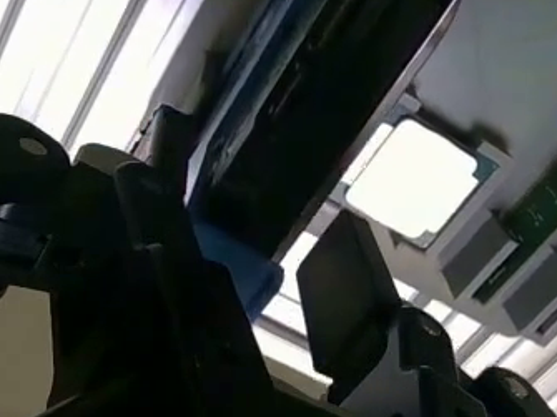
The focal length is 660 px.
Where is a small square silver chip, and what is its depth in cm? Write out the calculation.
Location: (416, 178)
Opposite edges: (387, 226), (444, 138)
Span in the image = √((444 - 387)² + (226 - 138)²) = 105 px
True span ≈ 4.2 cm
Depth = focal length × true span / span in the image = 660 × 4.2 / 105 = 26.4 cm
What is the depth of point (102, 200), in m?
0.110
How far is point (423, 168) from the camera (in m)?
0.259
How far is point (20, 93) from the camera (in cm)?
27.3
